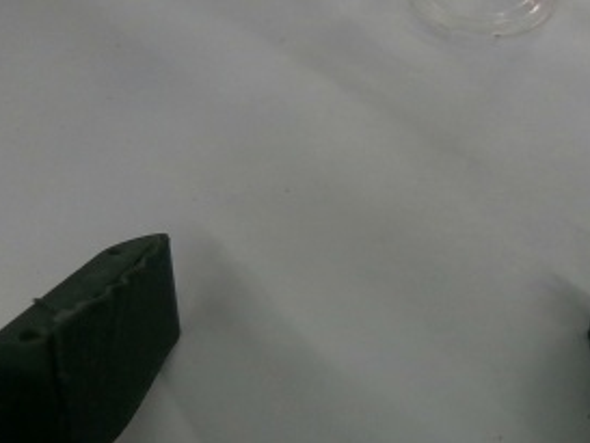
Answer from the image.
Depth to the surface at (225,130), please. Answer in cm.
13 centimeters
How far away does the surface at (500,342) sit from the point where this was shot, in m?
0.10 meters
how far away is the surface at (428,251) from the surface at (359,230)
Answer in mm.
17 millimeters
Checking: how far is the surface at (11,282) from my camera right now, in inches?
4 inches
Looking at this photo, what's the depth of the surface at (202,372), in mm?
100 millimeters
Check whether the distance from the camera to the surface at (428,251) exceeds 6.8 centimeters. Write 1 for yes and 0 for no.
1
